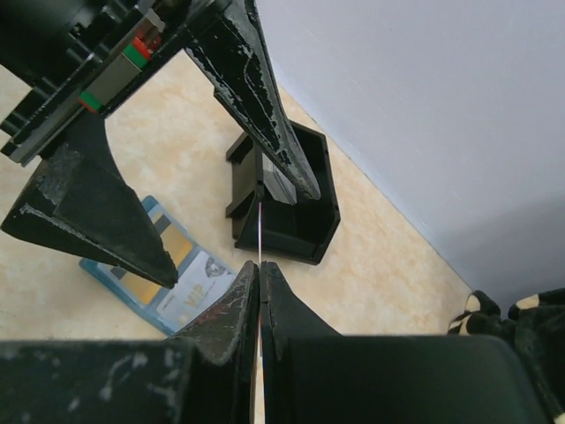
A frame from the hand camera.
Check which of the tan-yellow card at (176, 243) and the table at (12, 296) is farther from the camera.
The tan-yellow card
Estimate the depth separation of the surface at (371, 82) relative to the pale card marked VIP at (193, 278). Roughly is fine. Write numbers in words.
Twenty-five centimetres
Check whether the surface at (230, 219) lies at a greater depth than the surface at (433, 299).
Nope
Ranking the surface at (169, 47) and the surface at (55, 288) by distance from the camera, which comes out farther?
The surface at (55, 288)
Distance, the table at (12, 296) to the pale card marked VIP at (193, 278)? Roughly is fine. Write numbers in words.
Sixteen centimetres
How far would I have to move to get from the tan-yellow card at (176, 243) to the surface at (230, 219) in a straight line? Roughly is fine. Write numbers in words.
Nine centimetres
